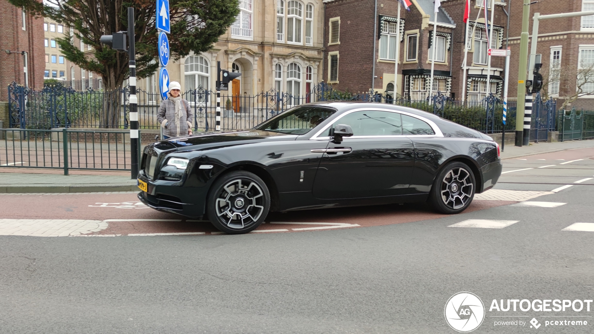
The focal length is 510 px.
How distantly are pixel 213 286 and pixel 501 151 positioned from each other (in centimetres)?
1699

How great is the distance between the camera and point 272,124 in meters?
7.17

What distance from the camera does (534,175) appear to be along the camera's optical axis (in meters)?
12.2

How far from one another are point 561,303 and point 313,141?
322 cm

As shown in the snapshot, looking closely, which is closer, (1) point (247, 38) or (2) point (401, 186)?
(2) point (401, 186)

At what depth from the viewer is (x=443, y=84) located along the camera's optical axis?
38.8 meters

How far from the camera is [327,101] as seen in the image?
7148mm

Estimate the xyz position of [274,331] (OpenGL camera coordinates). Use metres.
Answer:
(-0.15, -1.09, -3.36)

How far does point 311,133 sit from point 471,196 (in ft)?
8.76

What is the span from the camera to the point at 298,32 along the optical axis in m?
35.9

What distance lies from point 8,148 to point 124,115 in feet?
19.9

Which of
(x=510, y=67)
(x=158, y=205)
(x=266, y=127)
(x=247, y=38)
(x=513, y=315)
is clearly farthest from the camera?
(x=510, y=67)

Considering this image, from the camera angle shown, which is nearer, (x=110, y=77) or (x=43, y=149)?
(x=43, y=149)

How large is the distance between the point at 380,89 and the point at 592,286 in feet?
105

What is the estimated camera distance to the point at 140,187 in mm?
6367

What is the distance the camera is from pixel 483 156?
7312mm

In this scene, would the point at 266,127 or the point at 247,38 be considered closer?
the point at 266,127

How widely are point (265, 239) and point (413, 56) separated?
3359cm

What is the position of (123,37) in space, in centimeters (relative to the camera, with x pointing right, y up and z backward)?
(-308, 230, -905)

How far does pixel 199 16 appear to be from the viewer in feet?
58.6

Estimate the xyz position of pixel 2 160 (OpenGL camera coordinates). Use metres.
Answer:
(-6.14, 0.13, -10.62)

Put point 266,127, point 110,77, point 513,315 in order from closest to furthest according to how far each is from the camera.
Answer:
point 513,315 → point 266,127 → point 110,77

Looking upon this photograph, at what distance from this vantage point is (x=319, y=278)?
14.6 ft
